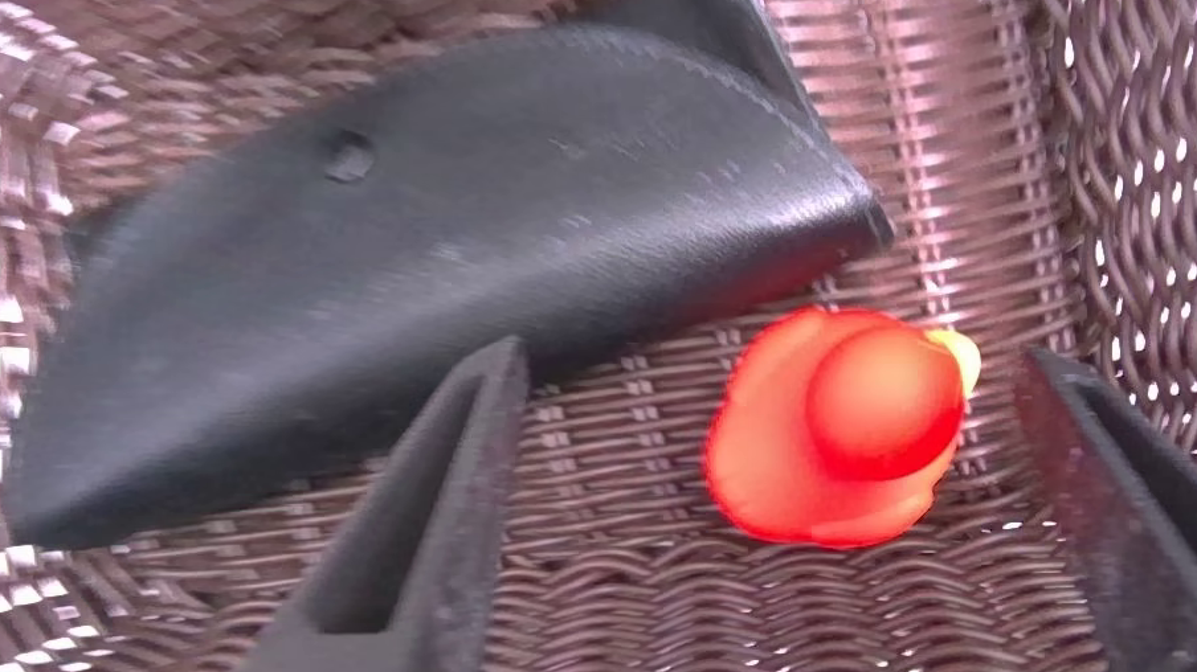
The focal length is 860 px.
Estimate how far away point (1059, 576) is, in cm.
16.1
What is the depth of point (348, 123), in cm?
16.5
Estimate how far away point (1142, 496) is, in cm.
9.3
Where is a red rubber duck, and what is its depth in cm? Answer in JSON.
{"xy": [838, 420], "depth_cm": 14.6}
